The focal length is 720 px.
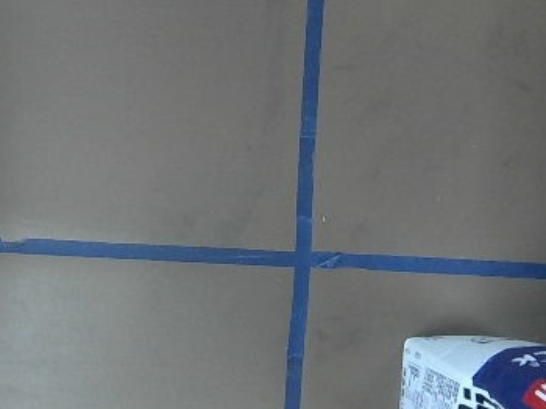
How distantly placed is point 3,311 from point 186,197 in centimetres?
13.7

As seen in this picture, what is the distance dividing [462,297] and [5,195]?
29.5cm

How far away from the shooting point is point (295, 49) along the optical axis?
1.483 ft

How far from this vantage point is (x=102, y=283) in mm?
451

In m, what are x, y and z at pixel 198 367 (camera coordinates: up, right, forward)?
(-0.104, -0.047, 0.454)

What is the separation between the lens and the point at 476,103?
1.500ft

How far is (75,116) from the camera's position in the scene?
1.469 ft

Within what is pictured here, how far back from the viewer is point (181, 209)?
0.451 meters

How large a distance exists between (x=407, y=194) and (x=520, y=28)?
122 millimetres

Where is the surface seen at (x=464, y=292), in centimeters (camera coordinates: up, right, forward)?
(-5.6, 12.1, 45.9)

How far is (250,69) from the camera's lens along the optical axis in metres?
0.451

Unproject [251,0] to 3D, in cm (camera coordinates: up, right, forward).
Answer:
(12.5, -1.3, 45.1)

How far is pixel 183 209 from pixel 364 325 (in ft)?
0.446

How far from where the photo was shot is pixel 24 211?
448 millimetres

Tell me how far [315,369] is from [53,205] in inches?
7.70

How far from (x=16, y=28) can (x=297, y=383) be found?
28.2 centimetres

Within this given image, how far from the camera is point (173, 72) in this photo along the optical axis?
0.450 metres

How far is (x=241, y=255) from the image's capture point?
1.488 feet
